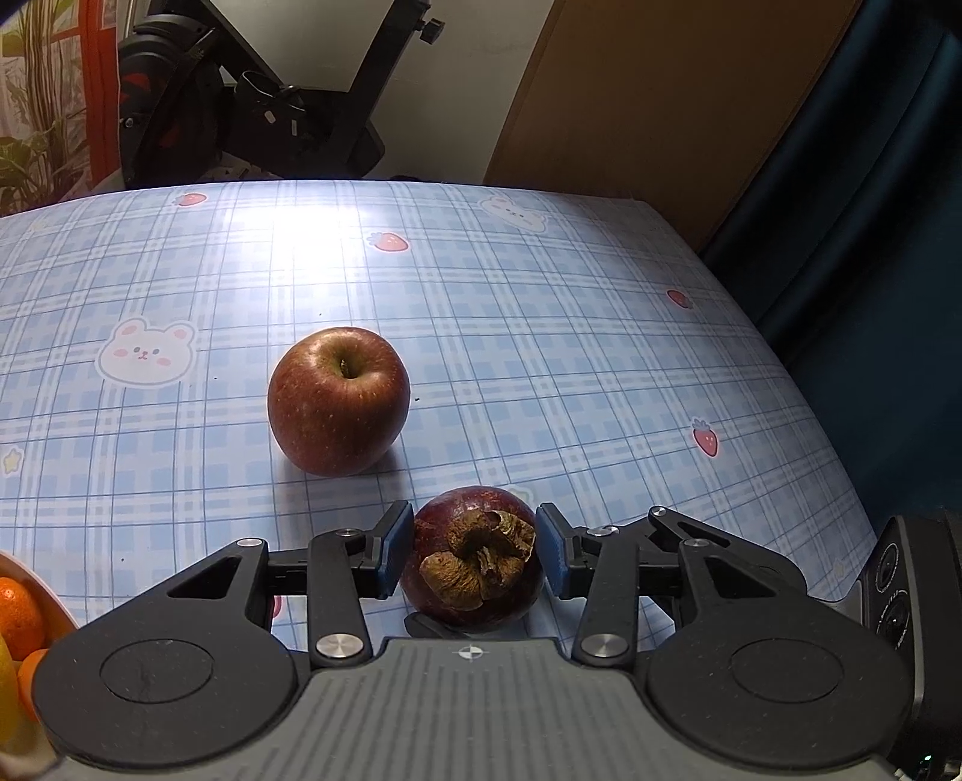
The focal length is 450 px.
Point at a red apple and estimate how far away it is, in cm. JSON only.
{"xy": [338, 401], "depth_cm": 16.9}
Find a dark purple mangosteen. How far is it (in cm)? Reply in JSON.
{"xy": [481, 595], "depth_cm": 14.3}
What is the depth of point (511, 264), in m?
0.337
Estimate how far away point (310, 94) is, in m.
0.690
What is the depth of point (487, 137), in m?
1.003
